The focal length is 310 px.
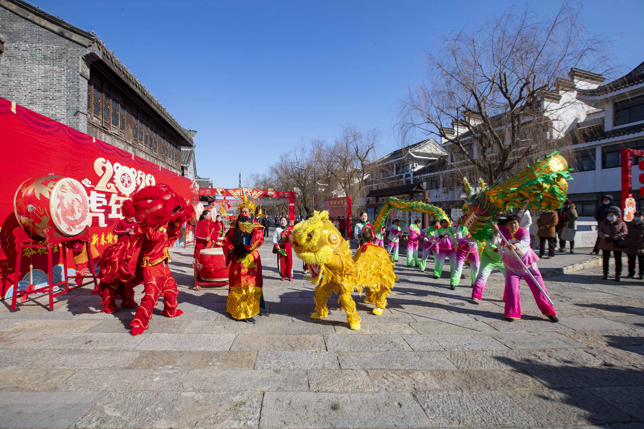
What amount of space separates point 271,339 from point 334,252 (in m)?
1.34

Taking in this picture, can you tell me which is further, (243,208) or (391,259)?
(391,259)

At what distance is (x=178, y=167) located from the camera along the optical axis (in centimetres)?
2017

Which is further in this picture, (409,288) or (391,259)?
(391,259)

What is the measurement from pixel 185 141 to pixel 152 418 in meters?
21.1

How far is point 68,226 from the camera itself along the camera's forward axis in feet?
16.2

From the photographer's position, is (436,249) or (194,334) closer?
(194,334)

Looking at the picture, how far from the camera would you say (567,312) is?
500 cm

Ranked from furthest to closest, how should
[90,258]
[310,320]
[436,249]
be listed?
[436,249] > [90,258] > [310,320]

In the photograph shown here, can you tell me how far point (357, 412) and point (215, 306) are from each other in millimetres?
3408

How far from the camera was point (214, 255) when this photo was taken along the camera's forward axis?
21.2 ft

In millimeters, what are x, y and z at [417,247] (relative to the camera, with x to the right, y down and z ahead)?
(2940, 1016, 9492)

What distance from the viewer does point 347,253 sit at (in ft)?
14.3

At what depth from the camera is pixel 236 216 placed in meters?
4.95

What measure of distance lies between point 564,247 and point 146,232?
533 inches

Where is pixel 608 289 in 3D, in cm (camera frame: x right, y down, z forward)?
(601, 158, 647)

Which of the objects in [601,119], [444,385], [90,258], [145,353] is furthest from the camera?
[601,119]

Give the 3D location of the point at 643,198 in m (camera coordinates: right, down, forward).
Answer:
(14.86, -0.75, 14.26)

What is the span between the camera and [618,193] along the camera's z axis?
15.5 meters

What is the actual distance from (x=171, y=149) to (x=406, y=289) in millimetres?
17560

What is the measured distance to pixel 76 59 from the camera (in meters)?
9.70

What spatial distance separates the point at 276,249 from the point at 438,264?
174 inches

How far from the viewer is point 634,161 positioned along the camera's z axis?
15.3m
